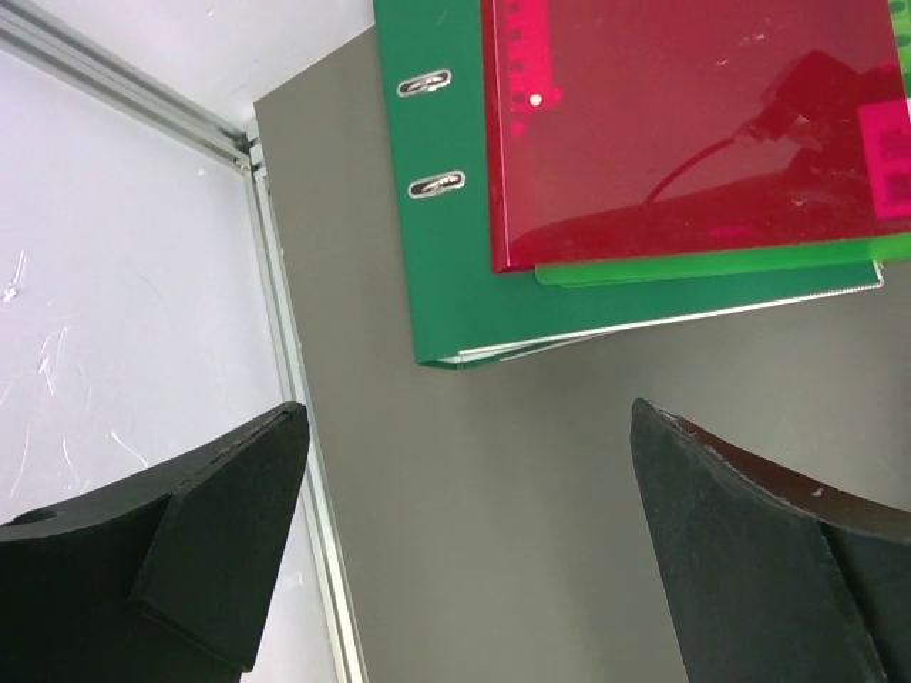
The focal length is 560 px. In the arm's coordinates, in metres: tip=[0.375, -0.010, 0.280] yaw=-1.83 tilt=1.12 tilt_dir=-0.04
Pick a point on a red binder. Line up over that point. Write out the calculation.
Red binder: pixel (693, 127)
Where the gripper would land: (626, 440)
Gap right in the picture ≈ 0.060 m
Gap up in the picture ≈ 0.186 m
Picture right, in the arm's axes = (cos(yaw), sin(yaw)) = (cos(-1.83), sin(-1.83)) = (-0.256, -0.967)
Picture up, in the arm's axes = (-sin(yaw), cos(yaw)) = (0.967, -0.256)
Move = gap right * picture right + gap up * picture up = 0.060 * (-0.256, -0.967) + 0.186 * (0.967, -0.256) = (0.165, -0.106) m
Target = tip + move = (0.375, -0.010) + (0.165, -0.106) = (0.540, -0.116) m
Length of the move = sqrt(0.165^2 + (-0.106)^2) = 0.196 m
Lined up to begin with (within 0.02 m)? 0.196 >= 0.02, so no
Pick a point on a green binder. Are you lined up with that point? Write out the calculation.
Green binder: pixel (476, 316)
Where the gripper would land: (626, 440)
Gap right in the picture ≈ -0.077 m
Gap up in the picture ≈ 0.076 m
Picture right, in the arm's axes = (cos(yaw), sin(yaw)) = (cos(-1.83), sin(-1.83)) = (-0.256, -0.967)
Picture up, in the arm's axes = (-sin(yaw), cos(yaw)) = (0.967, -0.256)
Move = gap right * picture right + gap up * picture up = -0.077 * (-0.256, -0.967) + 0.076 * (0.967, -0.256) = (0.093, 0.055) m
Target = tip + move = (0.375, -0.010) + (0.093, 0.055) = (0.468, 0.045) m
Length of the move = sqrt(0.093^2 + 0.055^2) = 0.108 m
Lined up (within 0.02 m)? 0.108 >= 0.02, so no
